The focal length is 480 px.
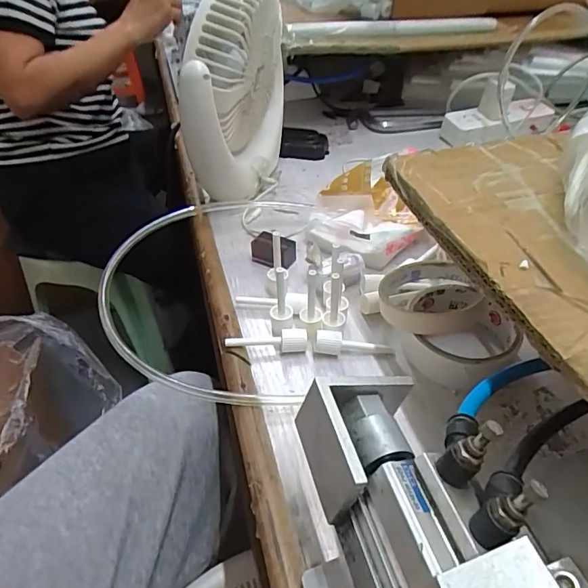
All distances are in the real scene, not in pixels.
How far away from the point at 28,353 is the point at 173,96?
18.72 inches

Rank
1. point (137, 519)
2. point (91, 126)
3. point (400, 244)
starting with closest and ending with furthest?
point (137, 519)
point (400, 244)
point (91, 126)

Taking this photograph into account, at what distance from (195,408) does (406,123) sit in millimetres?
530

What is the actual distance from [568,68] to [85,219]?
0.826 m

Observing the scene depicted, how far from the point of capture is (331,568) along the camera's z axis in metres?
0.246

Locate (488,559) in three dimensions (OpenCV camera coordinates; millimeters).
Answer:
(69, 94, 168)

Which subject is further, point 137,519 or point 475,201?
point 137,519

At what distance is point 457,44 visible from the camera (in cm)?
67.5

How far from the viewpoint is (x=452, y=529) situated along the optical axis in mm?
190

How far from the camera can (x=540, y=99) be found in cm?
64.8

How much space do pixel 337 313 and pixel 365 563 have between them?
0.206 meters

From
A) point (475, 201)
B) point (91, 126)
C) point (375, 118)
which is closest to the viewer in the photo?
point (475, 201)

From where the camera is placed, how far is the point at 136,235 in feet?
1.474

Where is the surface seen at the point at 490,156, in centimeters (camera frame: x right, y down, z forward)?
(13.9, -9.8, 33.9)

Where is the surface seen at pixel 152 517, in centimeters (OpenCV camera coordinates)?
(-10.7, 17.0, 36.1)

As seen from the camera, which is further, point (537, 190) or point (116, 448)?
point (116, 448)

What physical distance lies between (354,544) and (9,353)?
2.364ft

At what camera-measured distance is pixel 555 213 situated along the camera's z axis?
0.935ft

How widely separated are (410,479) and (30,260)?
98.2cm

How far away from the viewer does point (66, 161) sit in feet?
2.719

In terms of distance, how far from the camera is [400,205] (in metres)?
0.502

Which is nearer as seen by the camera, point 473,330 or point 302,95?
point 473,330

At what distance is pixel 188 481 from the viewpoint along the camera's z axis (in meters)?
0.388
